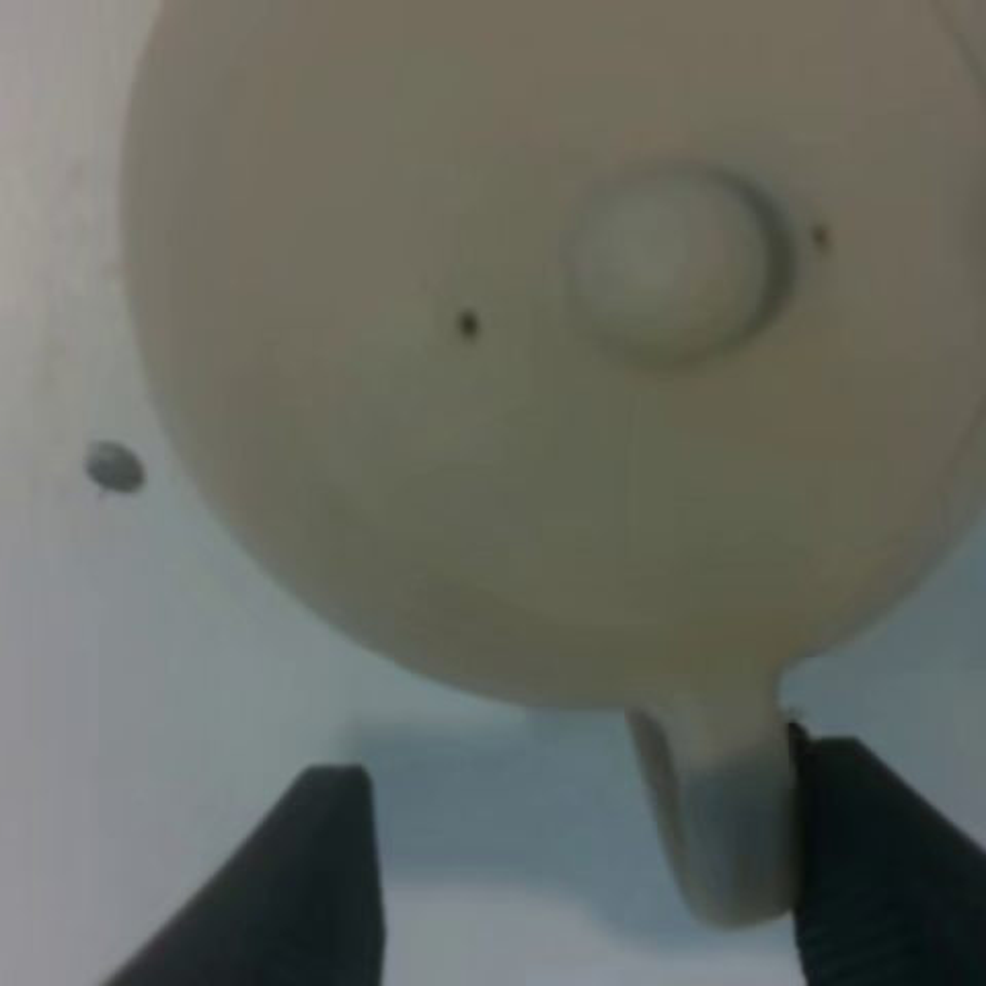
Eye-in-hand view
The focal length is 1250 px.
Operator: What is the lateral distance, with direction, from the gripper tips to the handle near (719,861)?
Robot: right by 1.7 cm
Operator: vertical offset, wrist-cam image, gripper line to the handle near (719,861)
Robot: down by 0.9 cm
